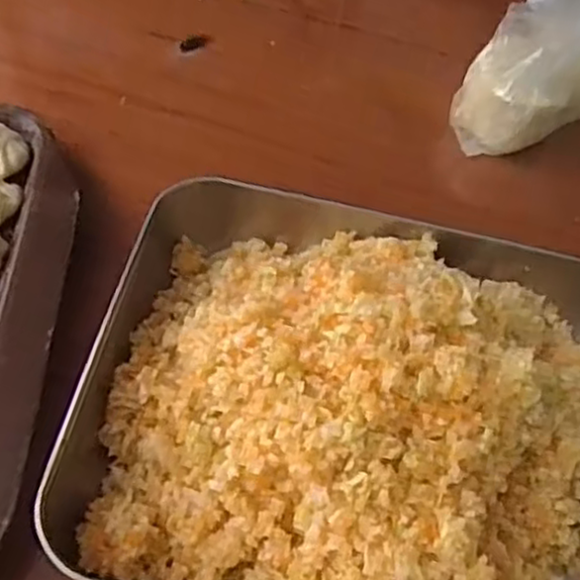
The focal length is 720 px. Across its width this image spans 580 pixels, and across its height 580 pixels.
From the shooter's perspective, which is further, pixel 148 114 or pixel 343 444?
pixel 148 114

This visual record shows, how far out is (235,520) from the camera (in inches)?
10.77

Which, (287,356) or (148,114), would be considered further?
(148,114)

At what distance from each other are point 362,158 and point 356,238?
13.3 centimetres

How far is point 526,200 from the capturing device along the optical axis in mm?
465

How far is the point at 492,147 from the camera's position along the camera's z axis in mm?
447

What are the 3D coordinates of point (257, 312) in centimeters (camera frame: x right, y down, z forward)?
(-1.3, 0.9, 29.7)

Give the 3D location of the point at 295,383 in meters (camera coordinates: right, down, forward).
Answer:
(0.002, 0.036, 0.276)

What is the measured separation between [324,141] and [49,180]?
0.19 m

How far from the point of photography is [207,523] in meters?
0.28

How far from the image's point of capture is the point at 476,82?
449 mm

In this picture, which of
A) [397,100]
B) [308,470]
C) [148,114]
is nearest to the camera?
[308,470]

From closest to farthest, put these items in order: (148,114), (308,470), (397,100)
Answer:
1. (308,470)
2. (148,114)
3. (397,100)

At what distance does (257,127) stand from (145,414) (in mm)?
236

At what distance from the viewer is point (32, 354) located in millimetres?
307

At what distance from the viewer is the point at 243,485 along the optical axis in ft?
0.92

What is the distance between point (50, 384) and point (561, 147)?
1.195 ft

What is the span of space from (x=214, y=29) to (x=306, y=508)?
35.7cm

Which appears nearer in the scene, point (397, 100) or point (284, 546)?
point (284, 546)

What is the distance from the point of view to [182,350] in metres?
0.30

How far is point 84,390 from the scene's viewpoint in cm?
28.4

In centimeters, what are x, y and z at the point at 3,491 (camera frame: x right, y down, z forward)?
(-10.8, 7.6, 27.3)

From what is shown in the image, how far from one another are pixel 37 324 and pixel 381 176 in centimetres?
24.9
